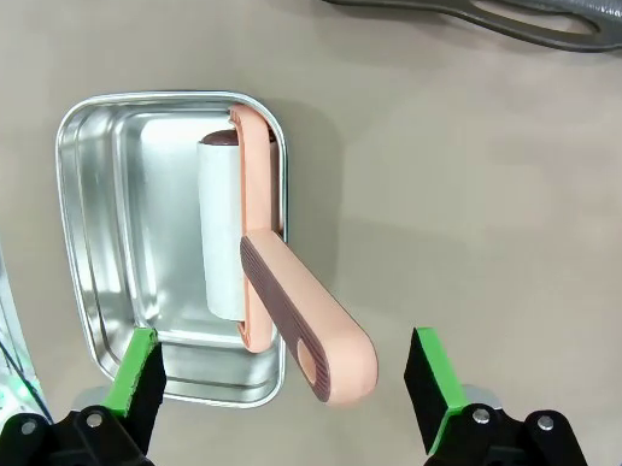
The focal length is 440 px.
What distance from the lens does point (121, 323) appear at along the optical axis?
28.1cm

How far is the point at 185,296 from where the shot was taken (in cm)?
29.5

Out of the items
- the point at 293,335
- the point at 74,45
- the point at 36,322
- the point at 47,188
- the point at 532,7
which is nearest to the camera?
the point at 293,335

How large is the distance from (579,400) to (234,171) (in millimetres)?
331

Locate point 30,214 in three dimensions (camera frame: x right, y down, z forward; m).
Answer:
(-0.212, -0.014, 0.283)

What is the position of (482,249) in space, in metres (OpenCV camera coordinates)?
(0.111, 0.011, 0.269)

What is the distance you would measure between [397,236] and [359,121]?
2.96 inches

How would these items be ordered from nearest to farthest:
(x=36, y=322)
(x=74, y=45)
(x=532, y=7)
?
1. (x=532, y=7)
2. (x=74, y=45)
3. (x=36, y=322)

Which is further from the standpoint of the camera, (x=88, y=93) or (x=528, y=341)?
(x=528, y=341)

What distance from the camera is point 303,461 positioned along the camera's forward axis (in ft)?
1.119

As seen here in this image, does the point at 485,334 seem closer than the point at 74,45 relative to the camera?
No

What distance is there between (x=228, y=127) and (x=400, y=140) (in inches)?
4.05

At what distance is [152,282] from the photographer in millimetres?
293

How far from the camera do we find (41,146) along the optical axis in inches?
10.47

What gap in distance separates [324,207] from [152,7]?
0.546 ft

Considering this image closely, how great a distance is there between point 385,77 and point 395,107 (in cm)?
1.9

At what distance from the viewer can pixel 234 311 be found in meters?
0.240

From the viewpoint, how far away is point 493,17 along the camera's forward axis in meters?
0.194

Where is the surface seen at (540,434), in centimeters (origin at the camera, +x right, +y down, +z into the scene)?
(5.3, 4.6, 8.4)

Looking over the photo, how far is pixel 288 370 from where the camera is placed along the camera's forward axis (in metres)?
0.308

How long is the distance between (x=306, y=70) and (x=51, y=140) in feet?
0.601

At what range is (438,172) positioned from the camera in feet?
0.836

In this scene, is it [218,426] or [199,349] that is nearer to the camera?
[199,349]
